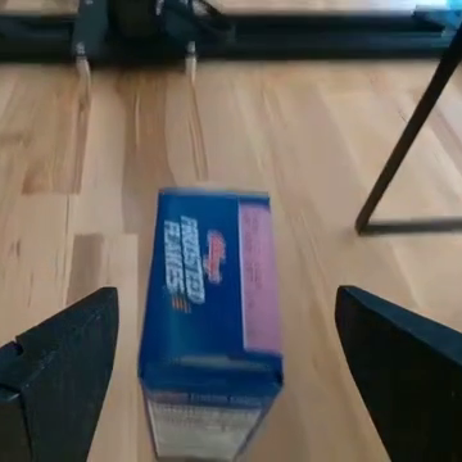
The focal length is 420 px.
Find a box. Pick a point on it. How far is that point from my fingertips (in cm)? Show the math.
Where the fingertips would meet: at (233, 302), depth ≈ 10.9 cm
Box: at (211, 298), depth ≈ 12.4 cm
Forward = object depth - fingertip depth = 12.4 - 10.9 = 1.5 cm
Right of the fingertips ≈ -0.5 cm
Down from the fingertips ≈ 0.2 cm
Total distance = √(forward² + right² + down²) = √(1.5² + (-0.5)² + 0.2²) = 1.6 cm
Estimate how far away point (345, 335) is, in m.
0.100
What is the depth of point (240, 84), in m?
0.415
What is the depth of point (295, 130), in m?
0.373
